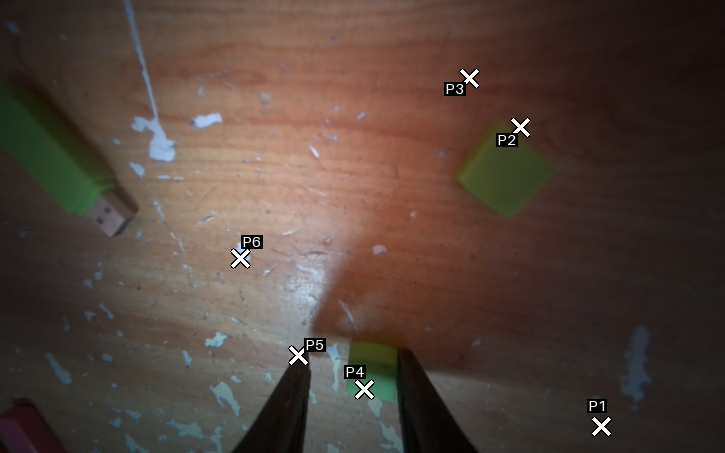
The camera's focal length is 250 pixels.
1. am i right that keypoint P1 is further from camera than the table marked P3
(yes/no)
yes
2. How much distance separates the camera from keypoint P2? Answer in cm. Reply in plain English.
6.9cm from the camera.
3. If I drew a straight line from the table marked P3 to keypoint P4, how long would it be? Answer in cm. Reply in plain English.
I get 10.0cm.
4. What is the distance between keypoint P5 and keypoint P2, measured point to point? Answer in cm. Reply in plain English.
Somewhere around 9.7cm.
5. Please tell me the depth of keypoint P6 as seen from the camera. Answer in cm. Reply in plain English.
9.6cm from the camera.
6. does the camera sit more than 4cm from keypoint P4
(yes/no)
yes
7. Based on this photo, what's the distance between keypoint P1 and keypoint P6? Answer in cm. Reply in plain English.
Estimated: 14.4cm.
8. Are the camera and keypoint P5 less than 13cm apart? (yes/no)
yes
